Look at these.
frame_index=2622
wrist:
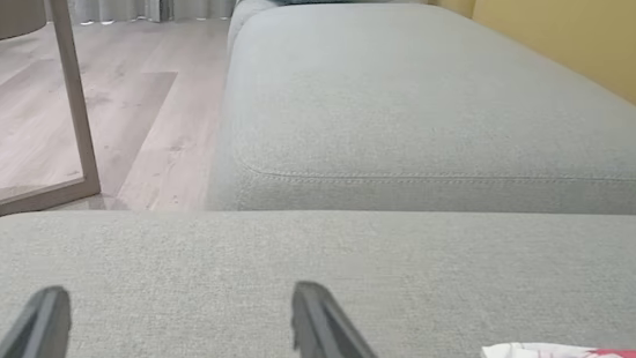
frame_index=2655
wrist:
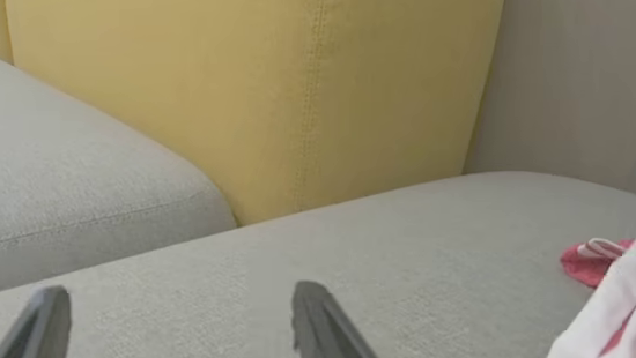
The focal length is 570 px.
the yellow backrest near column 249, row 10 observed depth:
62.8 cm.
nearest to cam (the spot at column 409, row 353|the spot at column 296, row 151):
The spot at column 409, row 353.
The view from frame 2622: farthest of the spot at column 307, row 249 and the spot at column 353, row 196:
The spot at column 353, row 196.
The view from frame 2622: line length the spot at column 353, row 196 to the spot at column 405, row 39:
58.1 cm.
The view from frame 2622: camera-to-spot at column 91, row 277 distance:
34.9 cm.
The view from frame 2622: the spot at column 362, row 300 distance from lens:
34.2 cm.
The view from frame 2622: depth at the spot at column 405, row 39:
112.9 cm.
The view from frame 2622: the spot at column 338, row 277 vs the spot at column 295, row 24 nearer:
The spot at column 338, row 277.
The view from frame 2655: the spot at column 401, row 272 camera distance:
37.9 cm.
